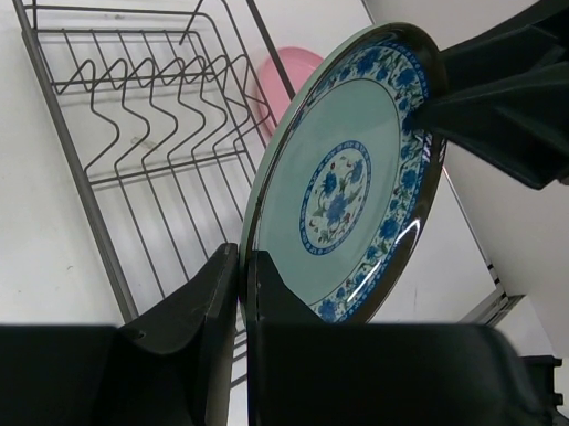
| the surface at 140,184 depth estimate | 45.5 cm |
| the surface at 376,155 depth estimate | 21.0 cm |
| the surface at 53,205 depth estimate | 39.7 cm |
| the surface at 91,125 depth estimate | 44.3 cm |
